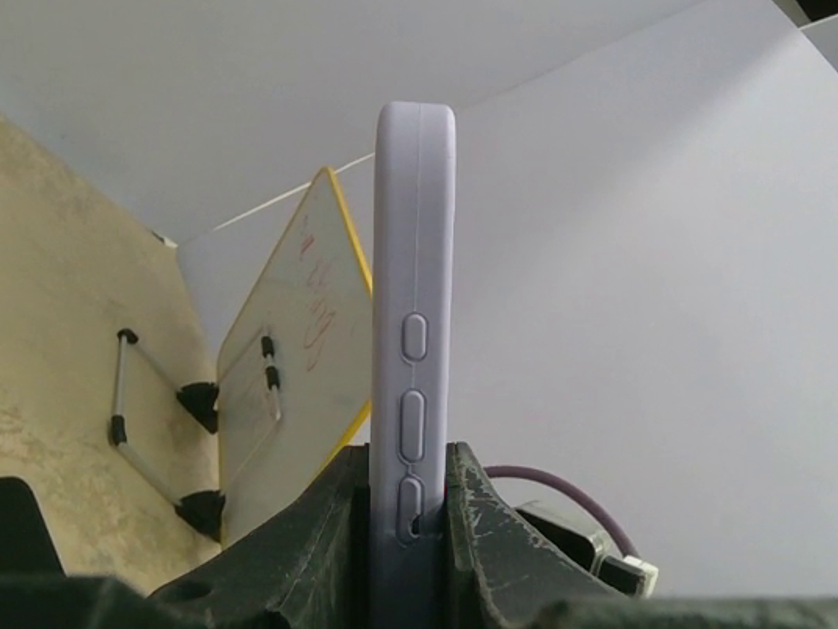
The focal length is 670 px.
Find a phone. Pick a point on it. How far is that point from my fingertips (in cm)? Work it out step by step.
Where the fingertips would meet: at (409, 457), depth ~ 14.8 cm
Phone: at (418, 140), depth ~ 10.2 cm
Forward = object depth - fingertip depth = 10.2 - 14.8 = -4.6 cm
Right of the fingertips ~ 0.4 cm
Down from the fingertips ~ -5.6 cm
Straight-line distance = sqrt(forward**2 + right**2 + down**2) = sqrt((-4.6)**2 + 0.4**2 + (-5.6)**2) = 7.3 cm
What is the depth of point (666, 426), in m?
0.802
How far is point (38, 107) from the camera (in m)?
0.638
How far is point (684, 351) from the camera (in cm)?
82.2
